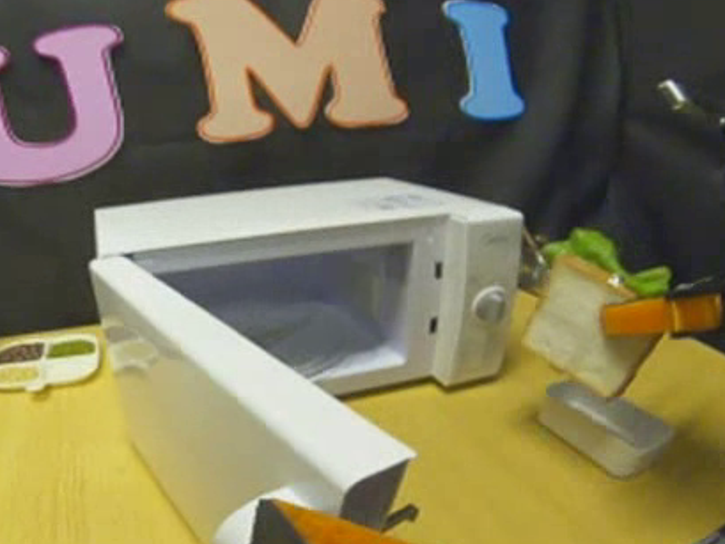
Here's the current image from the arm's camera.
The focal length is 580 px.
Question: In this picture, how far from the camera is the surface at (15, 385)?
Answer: 594 mm

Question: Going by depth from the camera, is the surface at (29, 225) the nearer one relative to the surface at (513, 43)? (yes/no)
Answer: yes

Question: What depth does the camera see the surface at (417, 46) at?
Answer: 839 mm

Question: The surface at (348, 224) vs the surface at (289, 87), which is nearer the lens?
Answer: the surface at (348, 224)

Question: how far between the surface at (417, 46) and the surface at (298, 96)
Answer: 228 mm

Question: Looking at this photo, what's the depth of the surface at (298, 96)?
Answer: 785 mm

